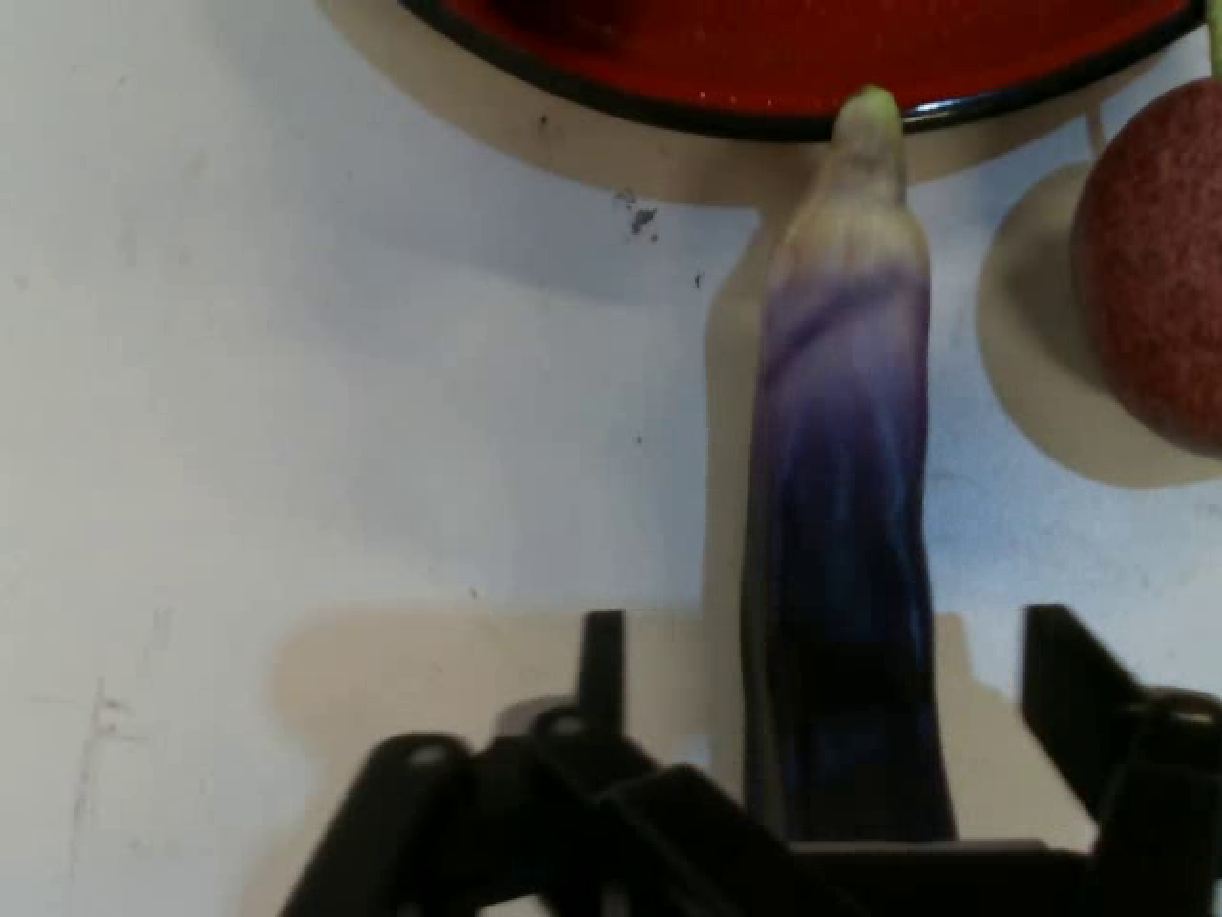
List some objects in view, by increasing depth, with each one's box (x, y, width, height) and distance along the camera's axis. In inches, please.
dark red fruit: [1073, 78, 149, 373]; 7.5 in
red plate: [401, 0, 802, 139]; 9.2 in

